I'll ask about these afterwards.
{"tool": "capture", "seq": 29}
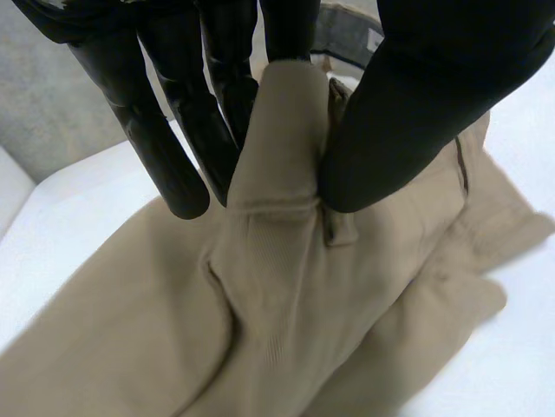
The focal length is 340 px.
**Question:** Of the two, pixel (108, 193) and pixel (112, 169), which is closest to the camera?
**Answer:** That's pixel (108, 193).

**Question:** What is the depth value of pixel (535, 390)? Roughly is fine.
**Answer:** The camera is 0.16 metres from pixel (535, 390).

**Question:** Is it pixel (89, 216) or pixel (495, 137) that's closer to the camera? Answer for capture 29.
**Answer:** Pixel (495, 137) is nearer the lens.

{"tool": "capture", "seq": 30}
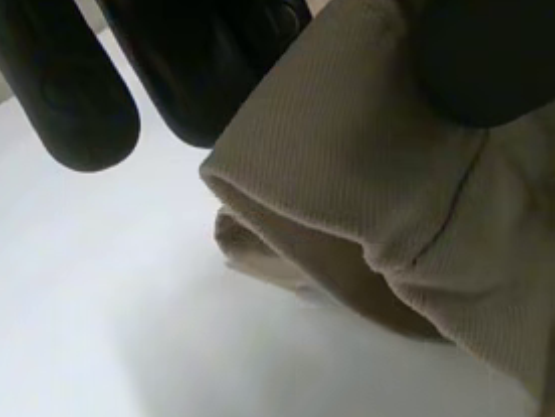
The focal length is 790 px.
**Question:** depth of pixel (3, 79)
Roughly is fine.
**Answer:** Looks like 0.65 metres.

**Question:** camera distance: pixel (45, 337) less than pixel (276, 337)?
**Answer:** no

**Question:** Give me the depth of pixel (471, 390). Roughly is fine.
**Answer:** 0.16 metres or so.

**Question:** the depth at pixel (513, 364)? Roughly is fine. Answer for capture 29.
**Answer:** About 0.17 metres.

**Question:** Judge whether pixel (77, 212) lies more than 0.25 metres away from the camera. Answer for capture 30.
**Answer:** yes

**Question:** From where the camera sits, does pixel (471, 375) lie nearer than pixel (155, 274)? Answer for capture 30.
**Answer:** yes

